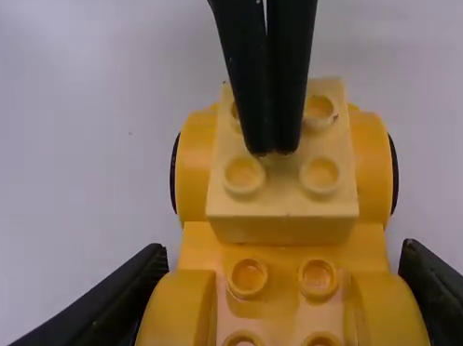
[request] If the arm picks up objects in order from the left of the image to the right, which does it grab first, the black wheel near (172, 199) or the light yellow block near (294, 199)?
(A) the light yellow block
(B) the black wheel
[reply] B
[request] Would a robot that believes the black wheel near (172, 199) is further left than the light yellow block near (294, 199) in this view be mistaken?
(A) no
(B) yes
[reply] A
